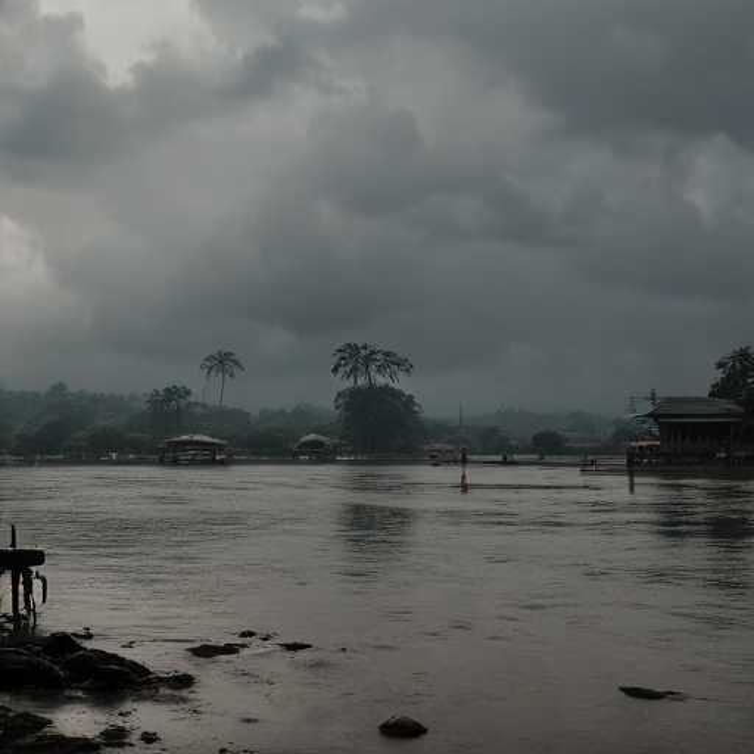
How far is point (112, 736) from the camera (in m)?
8.336
